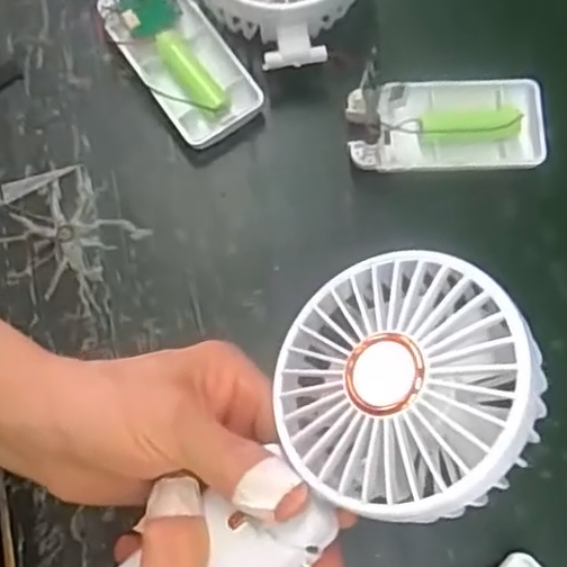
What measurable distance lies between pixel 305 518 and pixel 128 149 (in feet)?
0.712

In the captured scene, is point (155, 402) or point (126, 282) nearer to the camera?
point (155, 402)

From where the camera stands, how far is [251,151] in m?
0.386

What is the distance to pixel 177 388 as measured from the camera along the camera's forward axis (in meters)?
0.251

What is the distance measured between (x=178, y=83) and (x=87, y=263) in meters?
0.101

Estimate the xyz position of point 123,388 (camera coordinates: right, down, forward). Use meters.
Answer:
(-0.056, 0.037, 0.253)

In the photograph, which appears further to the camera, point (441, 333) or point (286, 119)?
point (286, 119)

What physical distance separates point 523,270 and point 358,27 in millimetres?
156

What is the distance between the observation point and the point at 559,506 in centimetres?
33.8

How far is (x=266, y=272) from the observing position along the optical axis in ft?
1.218

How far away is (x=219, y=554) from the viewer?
0.799 ft

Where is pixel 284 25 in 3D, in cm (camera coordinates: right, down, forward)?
(0.0, -12.2, 36.2)

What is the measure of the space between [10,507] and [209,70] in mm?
233

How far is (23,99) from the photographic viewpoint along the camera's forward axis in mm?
384

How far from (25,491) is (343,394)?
178 millimetres

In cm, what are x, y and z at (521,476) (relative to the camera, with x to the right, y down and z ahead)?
(11.0, 9.0, 34.0)

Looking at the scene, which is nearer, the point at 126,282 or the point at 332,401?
the point at 332,401

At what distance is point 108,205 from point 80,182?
0.018 metres

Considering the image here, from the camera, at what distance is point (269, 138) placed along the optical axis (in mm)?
389

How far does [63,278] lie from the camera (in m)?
0.362

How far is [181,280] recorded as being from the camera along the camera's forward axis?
36.4 centimetres
